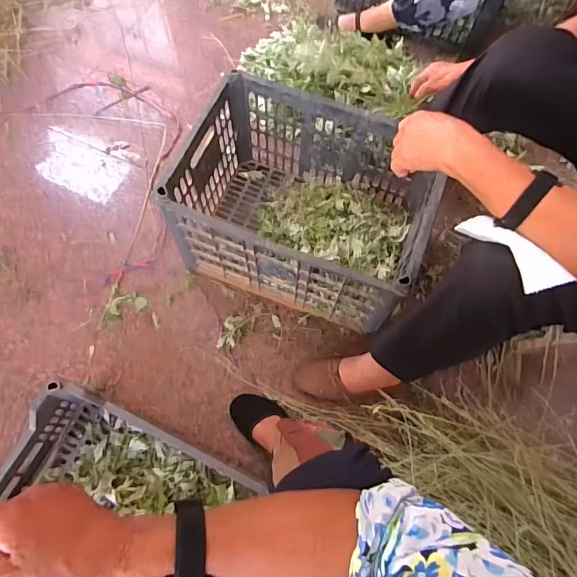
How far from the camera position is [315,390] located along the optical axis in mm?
880

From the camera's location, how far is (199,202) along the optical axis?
93.3cm

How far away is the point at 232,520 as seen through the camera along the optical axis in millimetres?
310

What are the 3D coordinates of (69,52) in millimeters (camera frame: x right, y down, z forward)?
(-694, -748, 1321)

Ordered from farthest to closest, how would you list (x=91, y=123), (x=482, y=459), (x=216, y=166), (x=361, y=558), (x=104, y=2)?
(x=104, y=2) → (x=91, y=123) → (x=216, y=166) → (x=482, y=459) → (x=361, y=558)

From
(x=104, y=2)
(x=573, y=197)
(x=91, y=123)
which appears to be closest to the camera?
(x=573, y=197)

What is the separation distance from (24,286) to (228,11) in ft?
3.628

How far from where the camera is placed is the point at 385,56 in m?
1.145

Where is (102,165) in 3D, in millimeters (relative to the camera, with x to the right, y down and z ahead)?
(-512, -338, 1145)

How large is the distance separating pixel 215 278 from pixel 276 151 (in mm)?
358

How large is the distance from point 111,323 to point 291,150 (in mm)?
598

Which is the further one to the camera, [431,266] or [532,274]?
[431,266]

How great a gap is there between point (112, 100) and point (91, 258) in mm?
540

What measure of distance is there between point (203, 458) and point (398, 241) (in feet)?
1.982

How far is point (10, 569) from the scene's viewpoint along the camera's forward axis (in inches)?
10.61

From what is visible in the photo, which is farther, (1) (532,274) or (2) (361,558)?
(1) (532,274)

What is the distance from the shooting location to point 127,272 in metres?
1.011

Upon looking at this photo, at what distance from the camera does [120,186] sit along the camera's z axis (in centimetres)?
111.1

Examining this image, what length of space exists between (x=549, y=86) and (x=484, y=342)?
423 millimetres

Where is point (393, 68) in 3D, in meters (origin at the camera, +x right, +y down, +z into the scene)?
(0.289, -0.603, 1.143)

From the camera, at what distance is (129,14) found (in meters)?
1.408

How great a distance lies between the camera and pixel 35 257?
1.026m

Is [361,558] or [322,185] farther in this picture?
[322,185]
